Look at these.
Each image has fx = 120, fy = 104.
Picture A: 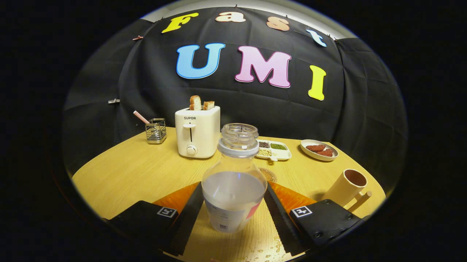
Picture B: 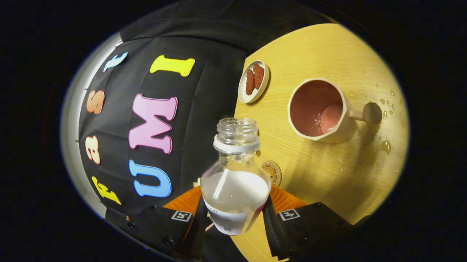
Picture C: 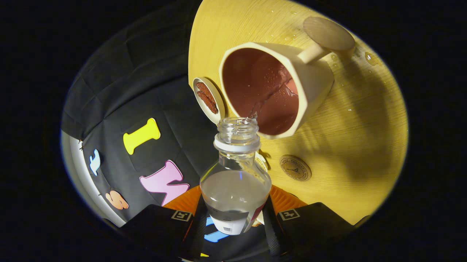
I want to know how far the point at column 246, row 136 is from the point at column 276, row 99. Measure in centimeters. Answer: 7.8 cm.
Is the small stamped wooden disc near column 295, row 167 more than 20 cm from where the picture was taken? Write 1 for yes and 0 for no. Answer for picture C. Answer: 1
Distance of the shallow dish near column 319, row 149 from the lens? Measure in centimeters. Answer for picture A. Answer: 45.6 cm.
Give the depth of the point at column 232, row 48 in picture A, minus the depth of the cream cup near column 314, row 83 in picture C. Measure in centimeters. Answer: 50.3 cm.
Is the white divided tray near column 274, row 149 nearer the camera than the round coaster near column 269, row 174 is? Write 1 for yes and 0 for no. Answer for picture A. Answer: 0
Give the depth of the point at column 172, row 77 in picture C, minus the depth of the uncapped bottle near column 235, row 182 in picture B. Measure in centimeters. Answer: 64.2 cm.
